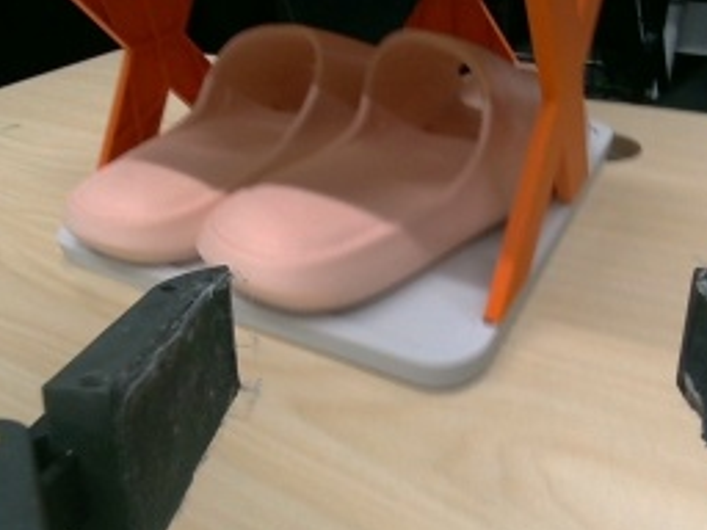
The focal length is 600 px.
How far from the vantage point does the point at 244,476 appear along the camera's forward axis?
0.20 meters

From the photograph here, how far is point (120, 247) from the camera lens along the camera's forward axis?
278mm

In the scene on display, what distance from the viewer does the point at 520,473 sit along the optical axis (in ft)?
0.62

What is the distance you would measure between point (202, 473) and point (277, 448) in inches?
0.99

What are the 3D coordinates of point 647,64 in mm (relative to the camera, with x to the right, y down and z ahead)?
(997, -678, 1940)

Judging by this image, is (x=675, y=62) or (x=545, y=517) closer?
(x=545, y=517)

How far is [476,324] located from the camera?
0.23 meters

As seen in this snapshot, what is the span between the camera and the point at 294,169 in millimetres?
291

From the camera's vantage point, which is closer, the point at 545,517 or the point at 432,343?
the point at 545,517

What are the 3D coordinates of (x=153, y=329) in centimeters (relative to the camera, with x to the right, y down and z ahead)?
(-2.5, 0.8, 7.8)

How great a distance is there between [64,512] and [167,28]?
340mm

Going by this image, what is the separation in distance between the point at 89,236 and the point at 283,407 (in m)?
0.13

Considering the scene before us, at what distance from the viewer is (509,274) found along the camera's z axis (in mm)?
230

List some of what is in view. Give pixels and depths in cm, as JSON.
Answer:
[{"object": "slippers", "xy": [332, 205], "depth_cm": 25.6}]

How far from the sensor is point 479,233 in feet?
0.93

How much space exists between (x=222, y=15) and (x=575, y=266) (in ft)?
4.78

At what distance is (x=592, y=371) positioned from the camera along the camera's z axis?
22.3 cm

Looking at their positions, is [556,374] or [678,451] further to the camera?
[556,374]
